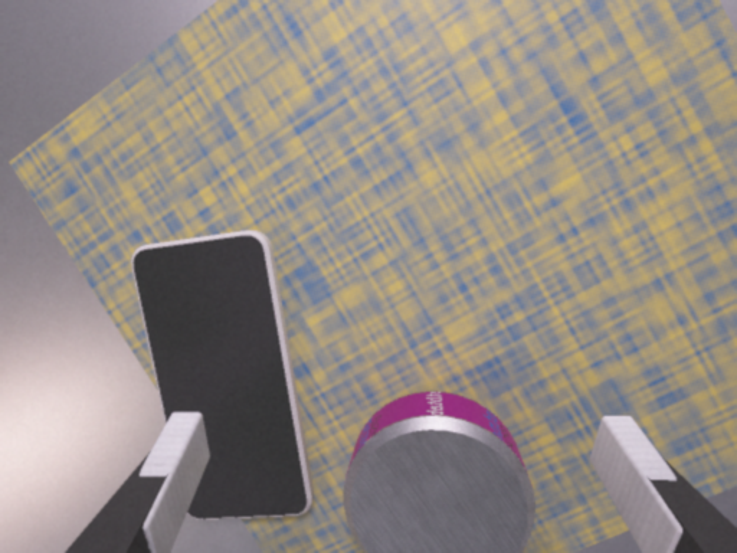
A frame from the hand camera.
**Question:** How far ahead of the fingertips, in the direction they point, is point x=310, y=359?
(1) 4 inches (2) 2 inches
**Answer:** (1) 4 inches

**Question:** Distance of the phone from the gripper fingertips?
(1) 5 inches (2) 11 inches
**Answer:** (1) 5 inches

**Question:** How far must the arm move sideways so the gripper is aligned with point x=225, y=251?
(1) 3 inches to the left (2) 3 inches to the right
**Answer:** (1) 3 inches to the left

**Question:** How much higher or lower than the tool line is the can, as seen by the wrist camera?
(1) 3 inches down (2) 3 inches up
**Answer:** (1) 3 inches down

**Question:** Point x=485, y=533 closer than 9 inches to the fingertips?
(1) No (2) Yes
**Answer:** (2) Yes

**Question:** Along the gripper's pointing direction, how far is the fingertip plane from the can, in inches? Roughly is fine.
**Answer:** 2 inches

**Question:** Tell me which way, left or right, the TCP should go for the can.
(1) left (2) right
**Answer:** (2) right

